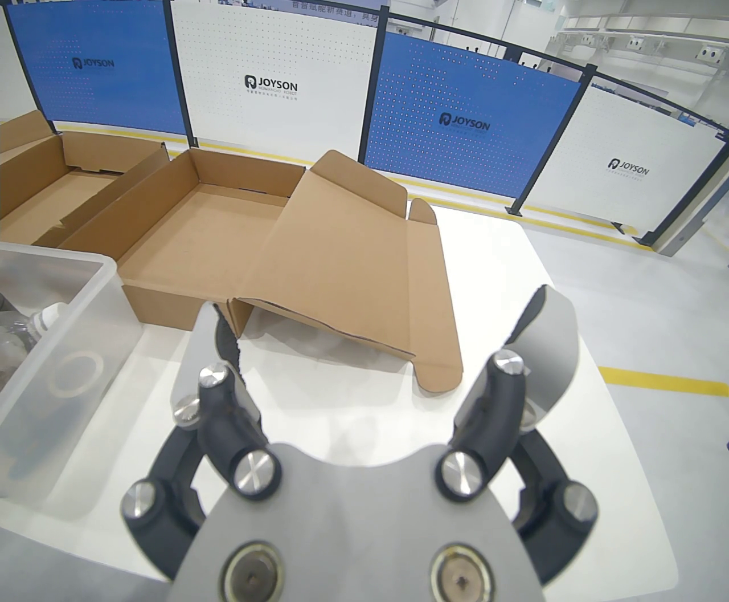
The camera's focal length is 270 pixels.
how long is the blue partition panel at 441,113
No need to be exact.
I'd say 141 centimeters.
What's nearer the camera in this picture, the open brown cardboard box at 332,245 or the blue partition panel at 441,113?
The open brown cardboard box, it seems.
